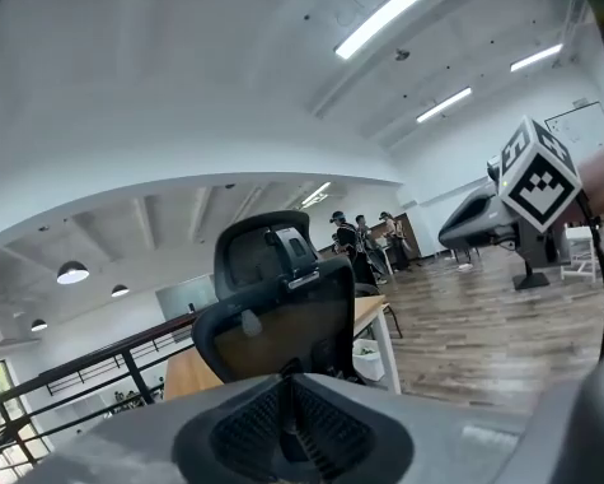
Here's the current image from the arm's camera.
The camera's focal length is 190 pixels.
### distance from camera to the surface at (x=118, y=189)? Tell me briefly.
3.7 ft.

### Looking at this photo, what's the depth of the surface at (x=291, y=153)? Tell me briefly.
Somewhere near 8.2 ft.

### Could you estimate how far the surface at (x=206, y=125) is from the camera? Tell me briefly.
5.9 ft, roughly.

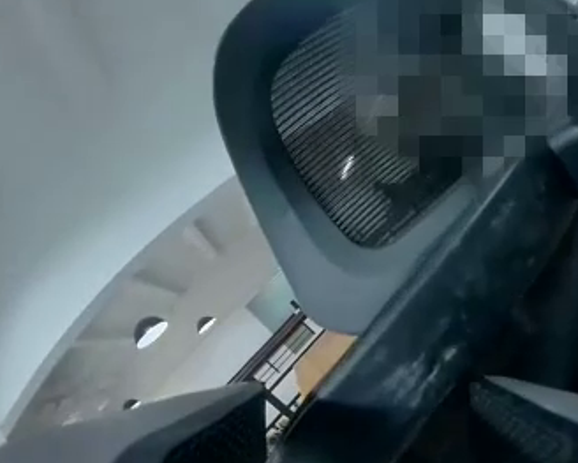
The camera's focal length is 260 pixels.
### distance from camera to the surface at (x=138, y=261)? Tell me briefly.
6.6 ft.

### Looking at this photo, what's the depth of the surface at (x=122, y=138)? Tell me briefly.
Somewhere near 7.2 ft.

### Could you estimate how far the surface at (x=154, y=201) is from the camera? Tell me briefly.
6.8 ft, roughly.

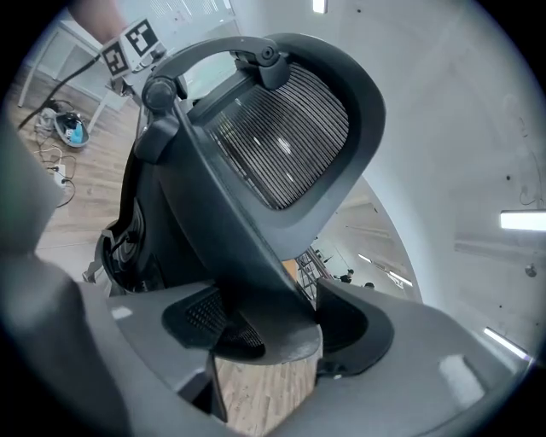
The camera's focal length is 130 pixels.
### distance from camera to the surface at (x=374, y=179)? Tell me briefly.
4.7 ft.

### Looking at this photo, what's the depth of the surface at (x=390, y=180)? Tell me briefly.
Somewhere near 4.6 ft.

